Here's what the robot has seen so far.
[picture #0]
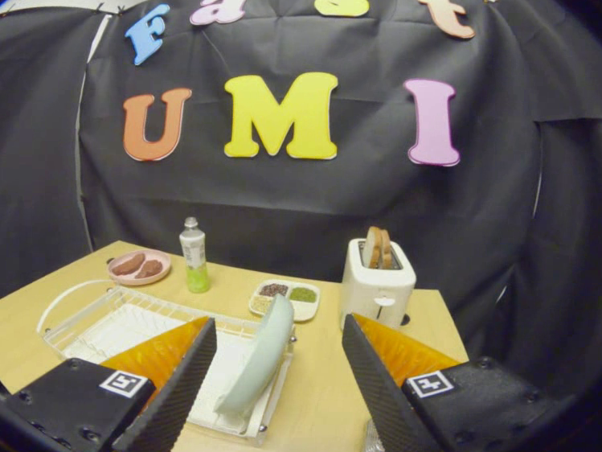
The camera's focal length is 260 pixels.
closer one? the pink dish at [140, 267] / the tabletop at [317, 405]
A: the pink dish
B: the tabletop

B

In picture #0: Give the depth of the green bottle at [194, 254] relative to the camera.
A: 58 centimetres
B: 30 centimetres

A

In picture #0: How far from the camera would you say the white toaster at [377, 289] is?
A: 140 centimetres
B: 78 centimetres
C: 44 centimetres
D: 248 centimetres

C

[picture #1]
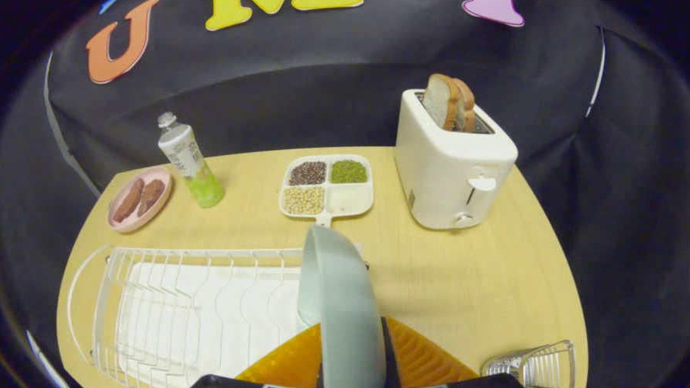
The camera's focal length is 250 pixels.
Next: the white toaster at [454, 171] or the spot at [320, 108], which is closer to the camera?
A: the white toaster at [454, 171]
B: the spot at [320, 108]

A

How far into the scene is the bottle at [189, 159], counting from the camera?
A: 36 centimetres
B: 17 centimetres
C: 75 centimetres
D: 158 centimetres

A

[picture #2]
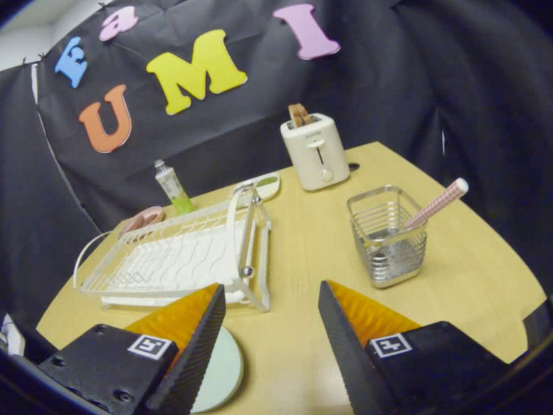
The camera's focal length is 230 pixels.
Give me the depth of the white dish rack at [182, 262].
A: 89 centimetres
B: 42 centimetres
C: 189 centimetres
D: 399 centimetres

B

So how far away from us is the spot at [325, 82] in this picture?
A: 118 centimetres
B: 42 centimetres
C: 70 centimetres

C

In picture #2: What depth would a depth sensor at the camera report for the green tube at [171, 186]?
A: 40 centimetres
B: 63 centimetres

B

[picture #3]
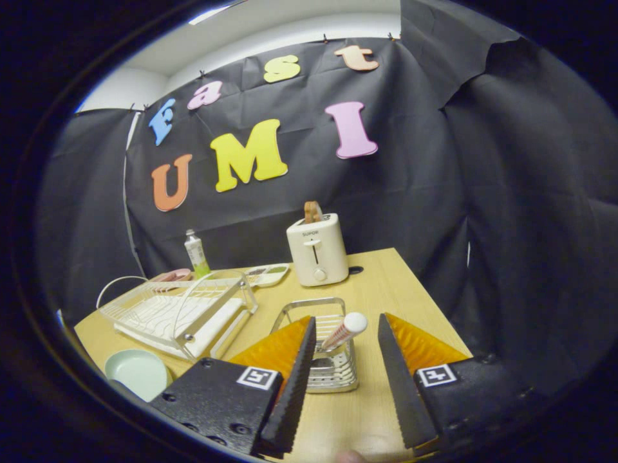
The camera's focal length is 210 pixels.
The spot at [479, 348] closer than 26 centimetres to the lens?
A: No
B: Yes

A

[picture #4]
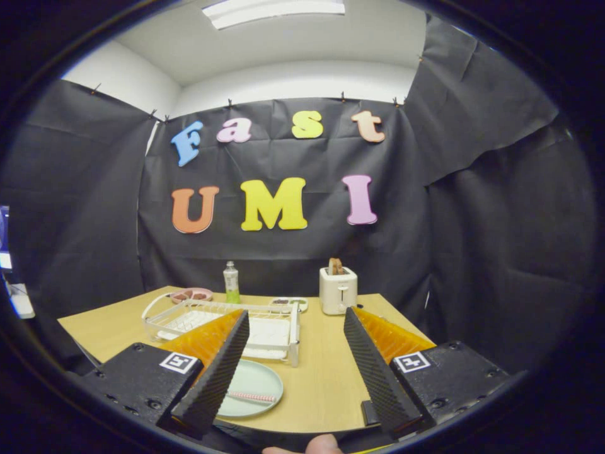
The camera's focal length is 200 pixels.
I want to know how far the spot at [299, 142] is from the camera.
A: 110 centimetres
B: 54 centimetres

A

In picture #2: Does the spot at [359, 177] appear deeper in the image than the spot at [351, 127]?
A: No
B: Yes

A

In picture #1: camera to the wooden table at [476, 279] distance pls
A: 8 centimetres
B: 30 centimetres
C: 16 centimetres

B

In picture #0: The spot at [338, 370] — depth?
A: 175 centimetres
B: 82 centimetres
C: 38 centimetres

C

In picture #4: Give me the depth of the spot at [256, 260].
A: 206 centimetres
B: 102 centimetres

B

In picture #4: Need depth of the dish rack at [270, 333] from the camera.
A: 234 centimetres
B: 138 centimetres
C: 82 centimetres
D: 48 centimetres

D

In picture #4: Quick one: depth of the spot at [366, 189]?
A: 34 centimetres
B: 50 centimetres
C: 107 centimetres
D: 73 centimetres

C

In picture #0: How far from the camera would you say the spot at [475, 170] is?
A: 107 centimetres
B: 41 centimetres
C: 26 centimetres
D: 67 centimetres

D

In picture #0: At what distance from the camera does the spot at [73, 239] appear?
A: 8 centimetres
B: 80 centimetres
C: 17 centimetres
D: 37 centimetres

B

